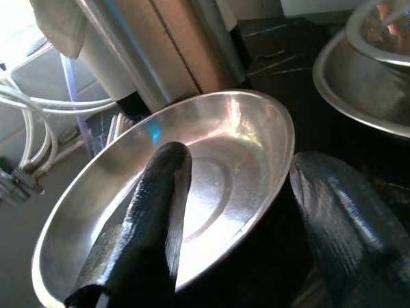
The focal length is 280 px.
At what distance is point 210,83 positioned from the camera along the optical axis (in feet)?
0.913

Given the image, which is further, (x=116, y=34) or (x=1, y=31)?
(x=1, y=31)

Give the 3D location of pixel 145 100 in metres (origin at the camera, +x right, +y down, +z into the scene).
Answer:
(-0.063, -0.057, 0.291)

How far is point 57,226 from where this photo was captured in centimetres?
21.1

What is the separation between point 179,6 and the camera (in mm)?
236

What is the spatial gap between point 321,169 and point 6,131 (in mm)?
509

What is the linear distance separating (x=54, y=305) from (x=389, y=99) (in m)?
0.214

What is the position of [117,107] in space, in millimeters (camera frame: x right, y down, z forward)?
(-138, -73, 435)

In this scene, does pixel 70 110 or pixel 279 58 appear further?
pixel 70 110

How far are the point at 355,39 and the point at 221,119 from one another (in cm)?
11.5

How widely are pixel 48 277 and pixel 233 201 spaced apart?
123 mm

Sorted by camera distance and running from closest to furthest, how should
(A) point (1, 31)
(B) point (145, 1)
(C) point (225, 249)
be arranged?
(C) point (225, 249)
(B) point (145, 1)
(A) point (1, 31)

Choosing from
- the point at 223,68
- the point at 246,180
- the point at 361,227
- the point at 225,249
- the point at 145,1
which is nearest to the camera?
the point at 361,227

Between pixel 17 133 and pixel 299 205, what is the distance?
0.496m

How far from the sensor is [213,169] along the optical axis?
8.28 inches

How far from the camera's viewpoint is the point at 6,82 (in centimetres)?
35.9

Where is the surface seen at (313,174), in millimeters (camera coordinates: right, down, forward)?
(31, 6, 78)

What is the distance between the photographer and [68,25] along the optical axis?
31.1 cm

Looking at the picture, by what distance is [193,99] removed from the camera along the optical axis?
258mm

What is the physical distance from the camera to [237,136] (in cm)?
21.8

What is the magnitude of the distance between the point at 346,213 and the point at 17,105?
41.3 centimetres

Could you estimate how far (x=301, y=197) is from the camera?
0.276 ft

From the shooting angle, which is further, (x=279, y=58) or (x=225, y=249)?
(x=279, y=58)
